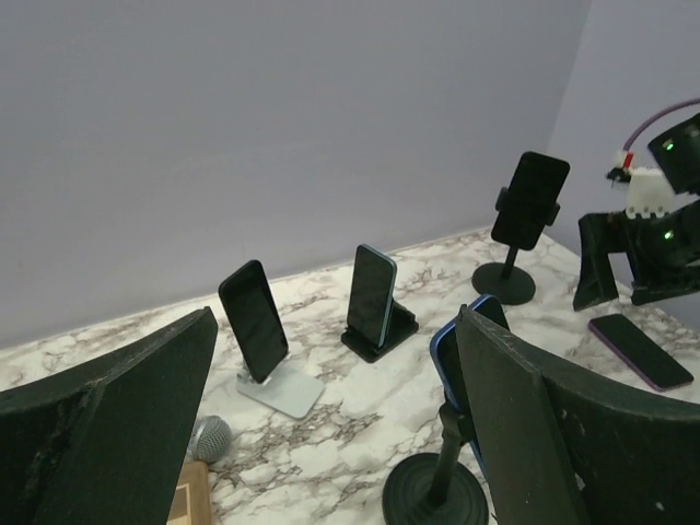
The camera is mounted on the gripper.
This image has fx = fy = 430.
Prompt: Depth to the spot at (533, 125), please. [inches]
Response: approx. 34.3 inches

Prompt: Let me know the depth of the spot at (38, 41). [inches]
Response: approx. 18.7 inches

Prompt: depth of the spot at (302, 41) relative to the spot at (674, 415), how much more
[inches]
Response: approx. 21.3 inches

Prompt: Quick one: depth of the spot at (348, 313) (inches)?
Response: approx. 25.8 inches

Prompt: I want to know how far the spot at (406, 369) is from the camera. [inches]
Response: approx. 24.4 inches

